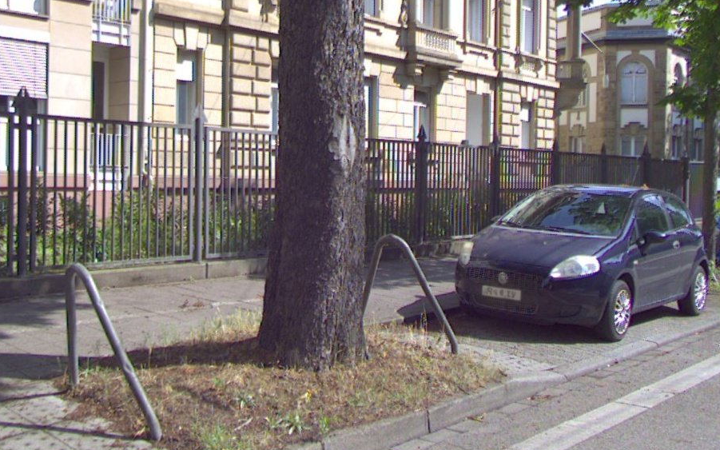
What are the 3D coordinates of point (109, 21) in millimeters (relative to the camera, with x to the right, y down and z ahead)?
(-5154, -4028, 15600)

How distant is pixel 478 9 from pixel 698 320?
1953cm

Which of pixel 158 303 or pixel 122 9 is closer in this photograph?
pixel 158 303

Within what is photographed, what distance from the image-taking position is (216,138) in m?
10.5

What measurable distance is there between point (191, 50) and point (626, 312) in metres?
12.2

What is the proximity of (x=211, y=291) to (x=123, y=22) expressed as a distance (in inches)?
352

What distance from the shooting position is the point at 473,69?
26.3 m

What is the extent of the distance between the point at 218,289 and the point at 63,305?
2.04 m

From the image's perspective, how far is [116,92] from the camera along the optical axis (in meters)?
16.3

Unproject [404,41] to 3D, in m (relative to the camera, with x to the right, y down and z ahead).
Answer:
(1.26, -5.16, 23.45)

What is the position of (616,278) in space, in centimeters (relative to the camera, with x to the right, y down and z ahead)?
(242, 48, 821)

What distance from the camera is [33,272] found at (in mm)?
8476

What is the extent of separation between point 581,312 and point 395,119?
15854mm

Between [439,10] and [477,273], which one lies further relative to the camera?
[439,10]

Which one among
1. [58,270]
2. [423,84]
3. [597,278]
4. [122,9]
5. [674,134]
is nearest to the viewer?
[597,278]

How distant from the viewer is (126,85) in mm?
16122

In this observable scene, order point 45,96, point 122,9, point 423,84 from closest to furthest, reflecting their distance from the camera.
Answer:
1. point 45,96
2. point 122,9
3. point 423,84

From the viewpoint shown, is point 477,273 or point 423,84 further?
point 423,84

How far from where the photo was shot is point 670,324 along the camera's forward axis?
9.28m

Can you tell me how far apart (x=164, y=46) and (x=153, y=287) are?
29.7 feet

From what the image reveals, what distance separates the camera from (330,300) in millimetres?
8865

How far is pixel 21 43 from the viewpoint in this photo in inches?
554

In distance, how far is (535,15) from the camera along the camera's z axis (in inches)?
1171
